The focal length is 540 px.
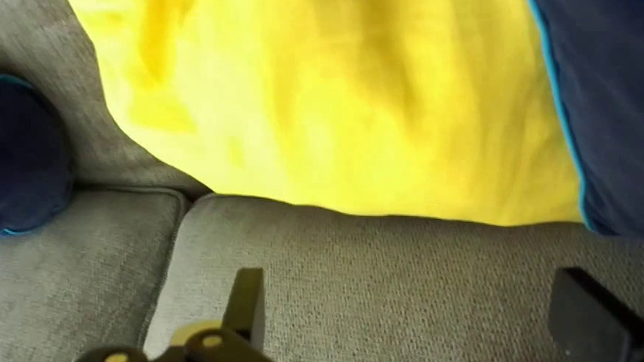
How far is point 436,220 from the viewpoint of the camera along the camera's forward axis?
0.407 metres

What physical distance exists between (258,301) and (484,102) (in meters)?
0.174

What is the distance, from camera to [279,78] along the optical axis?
267 mm

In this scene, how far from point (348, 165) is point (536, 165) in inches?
4.05

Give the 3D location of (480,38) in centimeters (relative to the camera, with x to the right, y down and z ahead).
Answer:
(6.9, -6.2, 24.3)

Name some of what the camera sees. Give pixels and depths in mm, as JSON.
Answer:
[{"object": "rounded navy pillow", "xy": [5, 154], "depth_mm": 518}]

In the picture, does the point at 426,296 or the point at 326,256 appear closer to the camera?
the point at 426,296

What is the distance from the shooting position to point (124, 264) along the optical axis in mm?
542

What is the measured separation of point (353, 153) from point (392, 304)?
132 millimetres

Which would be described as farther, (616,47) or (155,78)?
(155,78)

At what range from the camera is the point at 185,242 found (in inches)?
20.27

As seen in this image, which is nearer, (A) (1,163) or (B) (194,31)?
(B) (194,31)

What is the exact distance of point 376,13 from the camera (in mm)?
242

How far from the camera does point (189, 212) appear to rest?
22.06 inches

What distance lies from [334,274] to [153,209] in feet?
0.853

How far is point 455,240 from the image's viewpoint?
389 mm

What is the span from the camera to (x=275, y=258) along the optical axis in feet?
1.440

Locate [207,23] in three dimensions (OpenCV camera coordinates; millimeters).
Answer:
(-56, -76, 266)
